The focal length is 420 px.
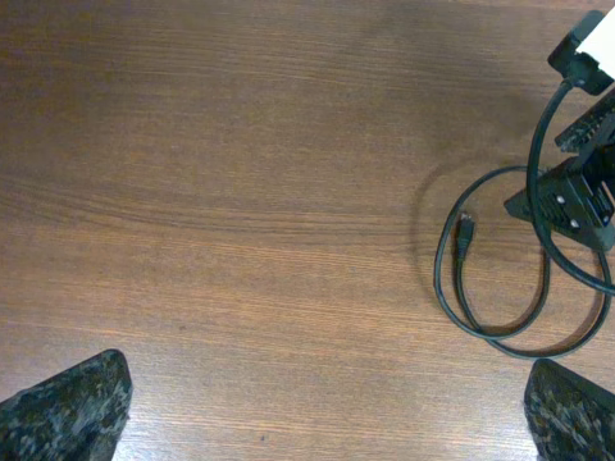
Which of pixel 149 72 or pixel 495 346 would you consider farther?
pixel 149 72

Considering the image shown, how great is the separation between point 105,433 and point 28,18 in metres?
0.555

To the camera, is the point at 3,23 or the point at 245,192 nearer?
the point at 245,192

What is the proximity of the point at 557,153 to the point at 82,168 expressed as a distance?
48.5cm

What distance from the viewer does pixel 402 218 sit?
40.2 cm

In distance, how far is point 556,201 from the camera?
271 millimetres

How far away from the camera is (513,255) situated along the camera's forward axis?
0.385 m

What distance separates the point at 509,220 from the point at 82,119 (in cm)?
45.1

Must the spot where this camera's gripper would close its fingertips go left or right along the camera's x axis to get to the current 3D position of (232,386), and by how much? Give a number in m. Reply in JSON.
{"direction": "left", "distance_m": 0.075}

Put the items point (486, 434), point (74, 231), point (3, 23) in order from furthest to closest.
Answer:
point (3, 23)
point (74, 231)
point (486, 434)

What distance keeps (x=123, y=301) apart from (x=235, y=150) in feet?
0.604

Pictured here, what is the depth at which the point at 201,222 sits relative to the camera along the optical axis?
0.422 m

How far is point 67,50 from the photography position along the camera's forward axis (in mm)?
473

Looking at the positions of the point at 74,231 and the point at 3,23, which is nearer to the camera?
the point at 74,231

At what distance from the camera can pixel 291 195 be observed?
41.8 centimetres

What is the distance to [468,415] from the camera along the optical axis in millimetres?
365

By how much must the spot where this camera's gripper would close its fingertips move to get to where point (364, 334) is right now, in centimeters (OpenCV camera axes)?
(4.8, 6.4, 29.2)

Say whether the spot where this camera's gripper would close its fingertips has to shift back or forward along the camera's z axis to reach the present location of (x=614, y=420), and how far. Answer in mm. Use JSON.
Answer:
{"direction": "back", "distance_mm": 30}

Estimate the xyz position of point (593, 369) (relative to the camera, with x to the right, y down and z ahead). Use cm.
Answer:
(26.2, 12.8, 36.0)

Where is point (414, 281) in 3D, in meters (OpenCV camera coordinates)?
(0.102, 0.048, 0.391)

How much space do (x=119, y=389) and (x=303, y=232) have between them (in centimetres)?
32.1

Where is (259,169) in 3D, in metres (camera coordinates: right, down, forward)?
(-0.048, -0.061, 0.426)

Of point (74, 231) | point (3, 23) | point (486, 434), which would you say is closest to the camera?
point (486, 434)

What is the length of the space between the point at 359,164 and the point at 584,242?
21.3 cm

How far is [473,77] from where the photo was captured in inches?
16.61

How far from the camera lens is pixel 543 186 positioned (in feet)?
0.892

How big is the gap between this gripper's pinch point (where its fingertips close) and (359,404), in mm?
310
